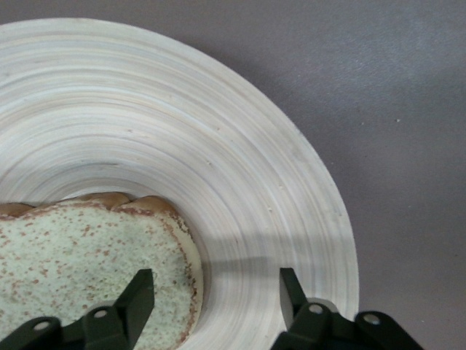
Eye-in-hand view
Does the bread @ (71, 253) need to move down or up in the image so that it reaches the plate @ (112, 106)?

up

Which sideways direction, as seen in the image, moves the gripper away from the plate @ (112, 106)?

right

Looking at the picture, are the fingertips to the right or to the left of the bread @ (71, 253)?

right

